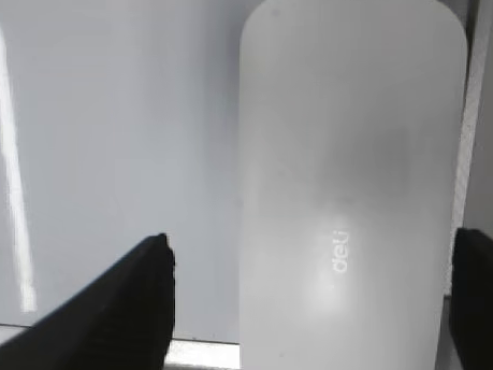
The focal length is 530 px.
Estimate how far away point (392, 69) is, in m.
0.141
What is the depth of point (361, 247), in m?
0.153
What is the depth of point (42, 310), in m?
0.201
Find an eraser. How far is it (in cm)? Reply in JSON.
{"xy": [344, 187], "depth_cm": 14.9}
